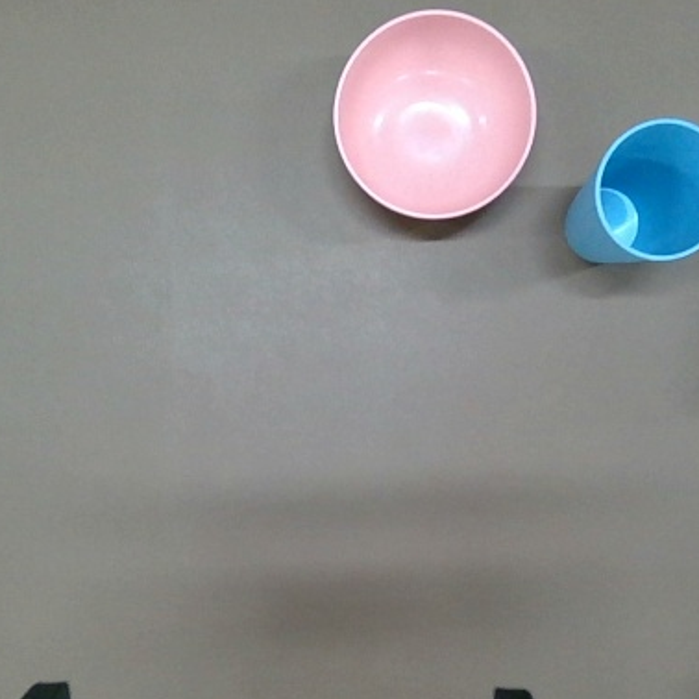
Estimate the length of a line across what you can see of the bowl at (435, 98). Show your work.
True size ≈ 13.6 cm
Edges: (333, 114), (535, 114)
Apparent size = 535 - 333 = 202 px
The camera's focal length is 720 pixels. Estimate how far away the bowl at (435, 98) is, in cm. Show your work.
Depth = focal length · true size / apparent size = 720 · 13.6 / 202 = 48.5 cm
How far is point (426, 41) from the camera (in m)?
0.49
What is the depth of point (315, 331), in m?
0.54
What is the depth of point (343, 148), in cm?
48.6
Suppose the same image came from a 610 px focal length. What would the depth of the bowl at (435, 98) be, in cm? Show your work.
Depth = focal length · true size / apparent size = 610 · 13.6 / 202 = 41.1 cm
